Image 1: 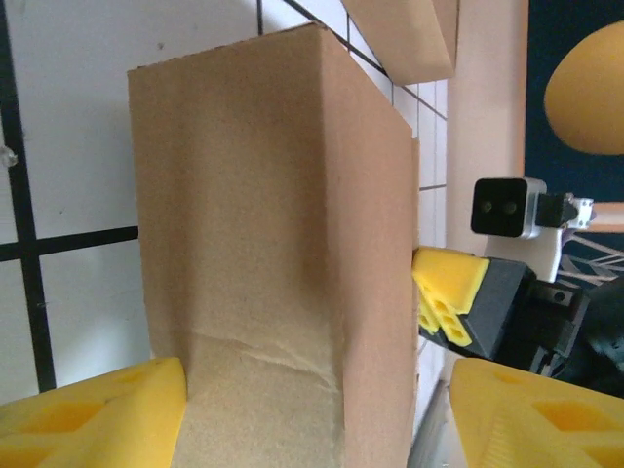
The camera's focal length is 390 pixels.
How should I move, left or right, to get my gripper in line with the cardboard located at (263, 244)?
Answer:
left
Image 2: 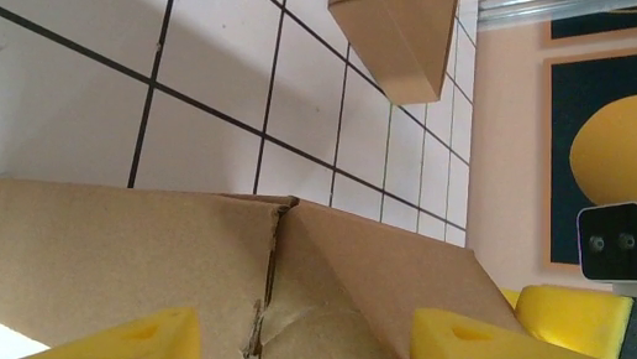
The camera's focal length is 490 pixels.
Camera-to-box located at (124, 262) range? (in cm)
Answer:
14.0
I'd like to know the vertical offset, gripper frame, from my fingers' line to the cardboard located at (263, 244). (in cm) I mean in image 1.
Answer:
3.3 up
